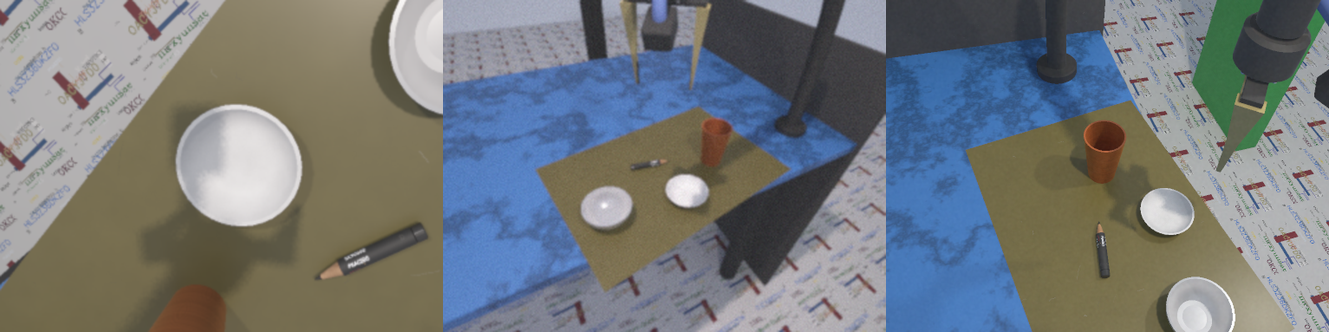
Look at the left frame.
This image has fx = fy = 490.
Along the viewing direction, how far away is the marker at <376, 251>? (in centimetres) ~37.6 centimetres
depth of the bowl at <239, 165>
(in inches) ~15.1 inches
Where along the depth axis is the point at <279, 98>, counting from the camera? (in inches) ~14.5 inches
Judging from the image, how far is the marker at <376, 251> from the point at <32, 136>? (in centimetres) ~126.2 centimetres
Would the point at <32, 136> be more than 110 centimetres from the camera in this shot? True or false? true
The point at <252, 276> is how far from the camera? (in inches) ~16.3 inches
